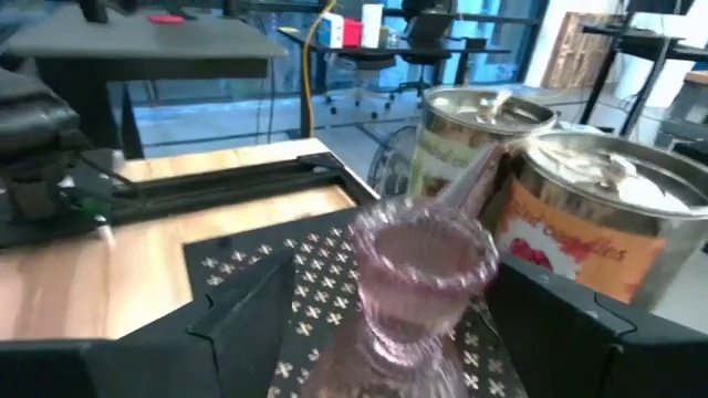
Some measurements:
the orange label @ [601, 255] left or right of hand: right
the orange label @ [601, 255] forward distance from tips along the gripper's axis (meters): 0.02
